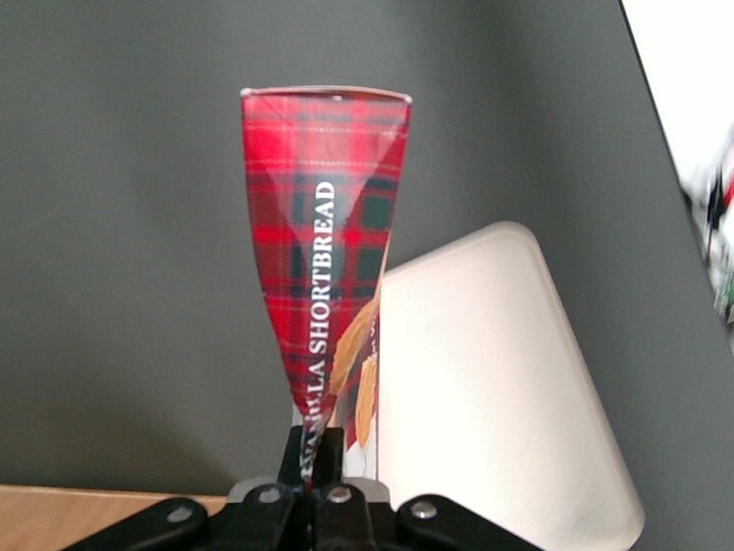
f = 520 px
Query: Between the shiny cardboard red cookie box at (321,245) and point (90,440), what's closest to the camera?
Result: shiny cardboard red cookie box at (321,245)
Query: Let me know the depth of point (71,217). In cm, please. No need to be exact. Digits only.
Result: 50
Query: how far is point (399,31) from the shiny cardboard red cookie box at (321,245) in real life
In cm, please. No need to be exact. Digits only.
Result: 45
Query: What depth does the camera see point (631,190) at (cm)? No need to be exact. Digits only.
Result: 52
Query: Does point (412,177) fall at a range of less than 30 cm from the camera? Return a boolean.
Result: false
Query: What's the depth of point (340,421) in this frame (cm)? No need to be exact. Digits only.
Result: 15
